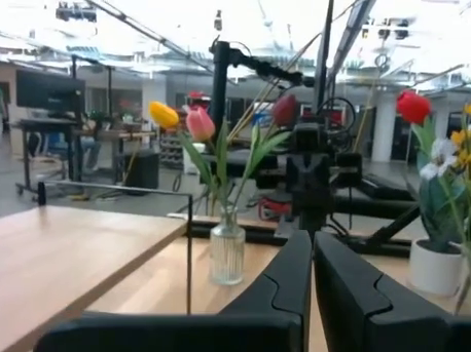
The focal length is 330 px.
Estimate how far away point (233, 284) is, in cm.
56.2
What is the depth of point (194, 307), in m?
0.48
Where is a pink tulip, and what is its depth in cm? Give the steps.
Position in the image: (201, 126)
Edge pixels: (192, 108), (208, 140)
Size in the image = √((208 - 192)² + (140 - 108)²) = 36 px
True size ≈ 6.1 cm
Distance from the camera = focal length × true size / size in the image = 330 × 6.1 / 36 = 55.9 cm
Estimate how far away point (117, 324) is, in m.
0.03
